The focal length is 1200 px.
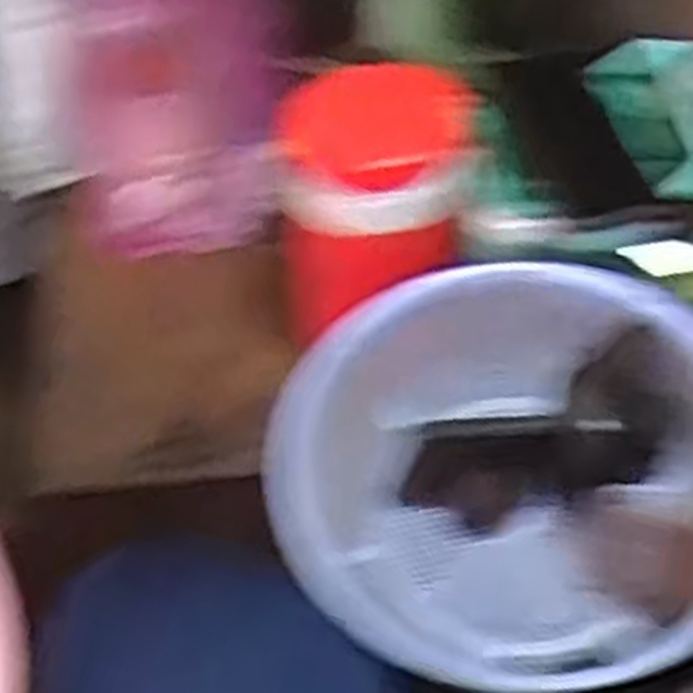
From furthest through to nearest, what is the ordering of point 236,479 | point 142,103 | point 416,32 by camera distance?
1. point 416,32
2. point 142,103
3. point 236,479

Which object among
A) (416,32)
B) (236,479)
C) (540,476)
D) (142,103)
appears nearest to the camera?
(540,476)

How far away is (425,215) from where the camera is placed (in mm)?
761

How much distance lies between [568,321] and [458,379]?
8.0 centimetres

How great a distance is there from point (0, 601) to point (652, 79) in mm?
517

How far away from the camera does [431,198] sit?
2.476 feet

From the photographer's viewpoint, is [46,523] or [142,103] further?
[142,103]

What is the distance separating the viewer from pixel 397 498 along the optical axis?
726mm

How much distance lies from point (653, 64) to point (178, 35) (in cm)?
33.9

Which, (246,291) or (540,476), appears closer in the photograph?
(540,476)

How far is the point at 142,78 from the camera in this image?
0.907 meters

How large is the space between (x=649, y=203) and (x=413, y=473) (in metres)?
0.219

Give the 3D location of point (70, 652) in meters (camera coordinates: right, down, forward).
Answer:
(-0.178, 0.197, 0.756)

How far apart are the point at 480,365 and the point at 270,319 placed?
17.0 centimetres

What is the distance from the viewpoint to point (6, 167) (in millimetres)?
1042

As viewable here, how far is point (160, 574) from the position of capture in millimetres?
790

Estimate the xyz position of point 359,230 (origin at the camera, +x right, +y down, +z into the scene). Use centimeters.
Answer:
(0.8, -7.4, 77.4)

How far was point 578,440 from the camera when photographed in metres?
0.733

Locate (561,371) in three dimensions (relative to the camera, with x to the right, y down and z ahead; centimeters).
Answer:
(13.9, 1.7, 77.9)

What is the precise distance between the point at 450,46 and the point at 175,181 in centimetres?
27.4

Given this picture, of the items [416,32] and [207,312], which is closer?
[207,312]

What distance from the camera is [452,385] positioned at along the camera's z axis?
0.769 metres

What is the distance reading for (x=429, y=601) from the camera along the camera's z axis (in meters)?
0.691
